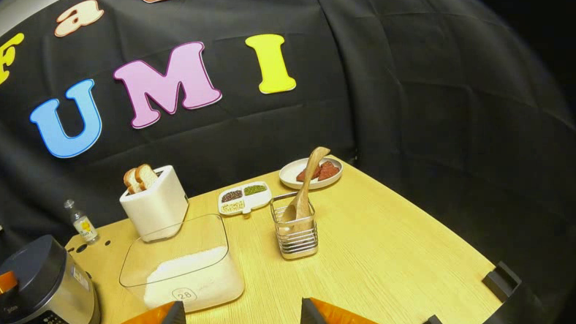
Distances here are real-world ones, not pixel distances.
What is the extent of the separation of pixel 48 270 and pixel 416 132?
1232 millimetres

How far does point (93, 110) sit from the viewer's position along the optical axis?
2.027ft

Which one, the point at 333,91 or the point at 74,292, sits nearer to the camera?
the point at 74,292

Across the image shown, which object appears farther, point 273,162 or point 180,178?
point 273,162

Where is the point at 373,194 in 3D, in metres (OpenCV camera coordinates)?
(0.221, 0.086, 0.567)

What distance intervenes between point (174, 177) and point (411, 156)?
94.6 cm

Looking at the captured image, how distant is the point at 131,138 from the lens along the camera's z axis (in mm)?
704

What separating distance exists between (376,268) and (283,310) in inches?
6.74

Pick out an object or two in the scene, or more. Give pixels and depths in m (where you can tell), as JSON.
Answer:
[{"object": "toaster", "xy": [154, 202], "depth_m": 0.497}, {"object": "closed rice cooker", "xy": [51, 290]}, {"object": "bare table", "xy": [392, 261], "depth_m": 0.339}, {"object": "rice box", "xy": [191, 276], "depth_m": 0.273}, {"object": "bottle", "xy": [81, 221], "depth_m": 0.516}, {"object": "chopstick holder", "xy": [294, 227], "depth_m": 0.382}]

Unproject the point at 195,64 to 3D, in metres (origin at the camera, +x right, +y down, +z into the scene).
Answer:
(-0.315, -0.428, 0.756)

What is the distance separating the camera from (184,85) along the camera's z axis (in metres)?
0.752

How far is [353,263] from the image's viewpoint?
355mm

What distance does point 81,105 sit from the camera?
1.933 feet

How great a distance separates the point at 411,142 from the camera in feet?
3.029

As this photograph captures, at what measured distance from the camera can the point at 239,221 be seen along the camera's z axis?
1.840ft

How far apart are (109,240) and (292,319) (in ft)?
2.190

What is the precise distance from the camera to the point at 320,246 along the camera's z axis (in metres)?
0.417

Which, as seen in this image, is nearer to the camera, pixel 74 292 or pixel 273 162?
pixel 74 292
